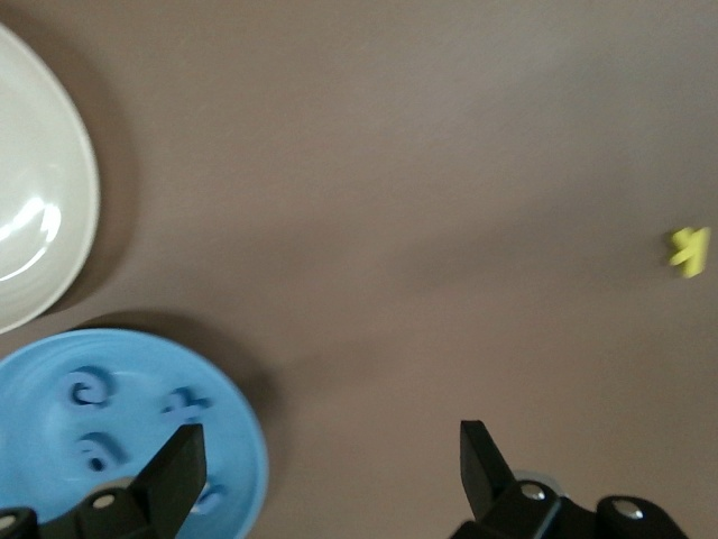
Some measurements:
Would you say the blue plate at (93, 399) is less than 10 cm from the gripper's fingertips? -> No.
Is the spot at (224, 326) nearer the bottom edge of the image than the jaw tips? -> No.
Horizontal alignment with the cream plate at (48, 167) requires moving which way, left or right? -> left
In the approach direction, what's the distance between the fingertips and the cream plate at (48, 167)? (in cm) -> 11.7
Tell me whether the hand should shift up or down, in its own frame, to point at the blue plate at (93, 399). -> down
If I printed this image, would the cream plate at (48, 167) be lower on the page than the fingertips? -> No.
